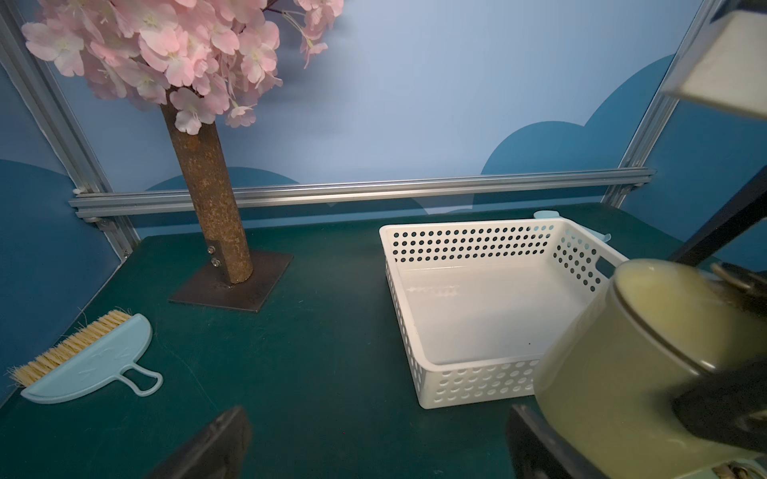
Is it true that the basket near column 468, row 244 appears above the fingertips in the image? Yes.
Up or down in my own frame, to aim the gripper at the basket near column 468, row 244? The gripper should go down.
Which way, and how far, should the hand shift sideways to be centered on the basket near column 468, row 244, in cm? Approximately 15.5 centimetres right.
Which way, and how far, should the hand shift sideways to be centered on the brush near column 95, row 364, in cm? Approximately 32.6 centimetres left.
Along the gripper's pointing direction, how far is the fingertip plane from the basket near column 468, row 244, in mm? The basket near column 468, row 244: 360 millimetres.
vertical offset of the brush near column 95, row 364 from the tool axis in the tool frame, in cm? It's 15.0 centimetres down in the gripper's frame.
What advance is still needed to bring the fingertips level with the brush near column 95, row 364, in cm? 16.2 centimetres more.
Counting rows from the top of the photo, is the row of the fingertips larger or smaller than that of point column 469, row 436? The row number is smaller for the fingertips.
